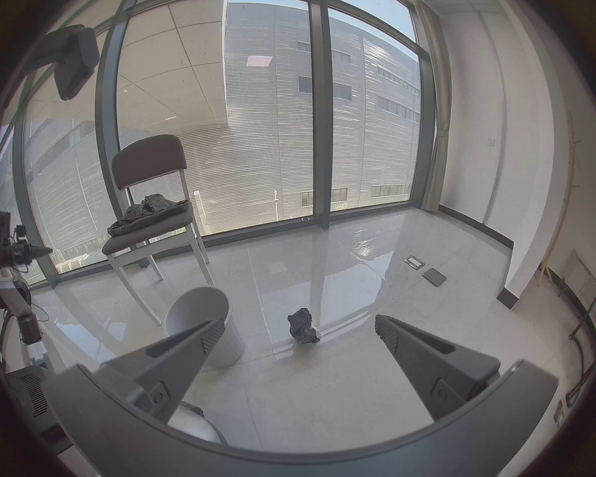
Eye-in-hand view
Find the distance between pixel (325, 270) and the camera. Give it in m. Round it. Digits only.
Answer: 0.91
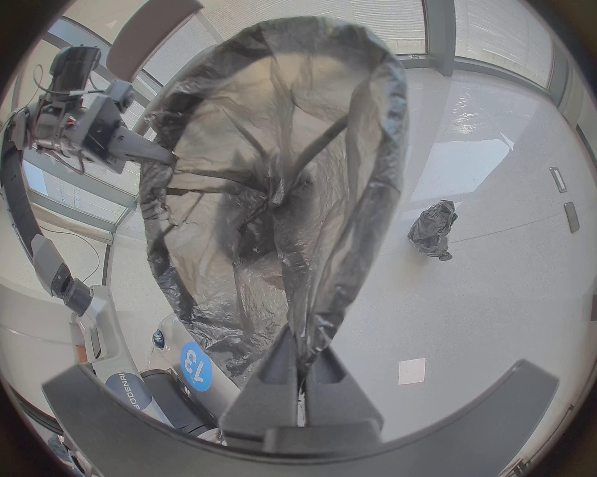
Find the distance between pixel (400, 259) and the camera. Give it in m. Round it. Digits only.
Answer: 0.36
